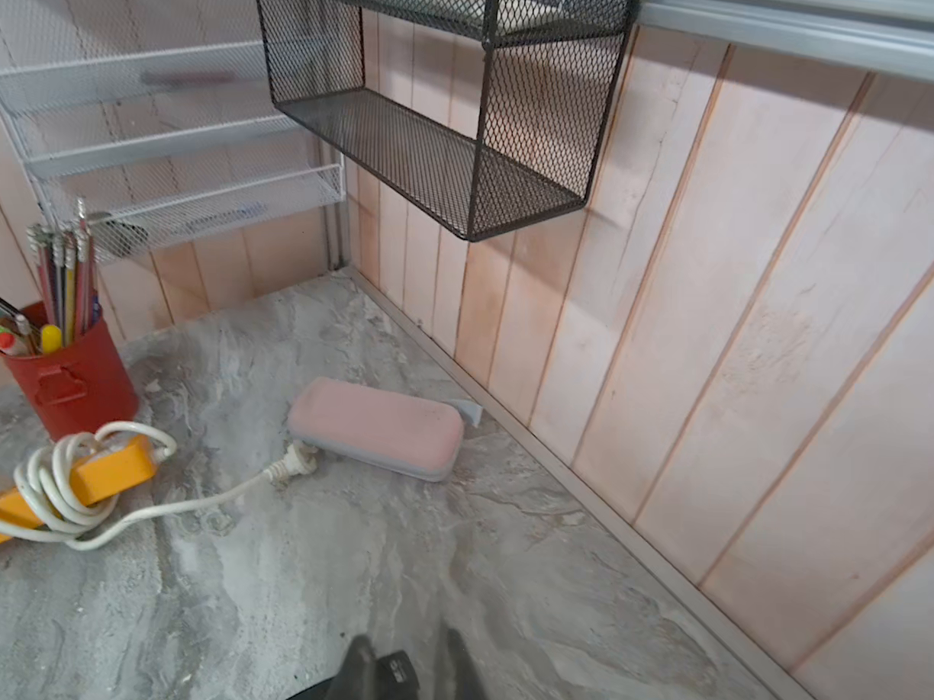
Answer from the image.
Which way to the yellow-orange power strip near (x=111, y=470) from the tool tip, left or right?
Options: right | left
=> left
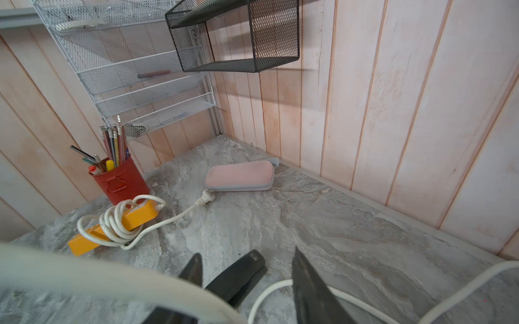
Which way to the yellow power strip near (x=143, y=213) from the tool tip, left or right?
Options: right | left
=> left
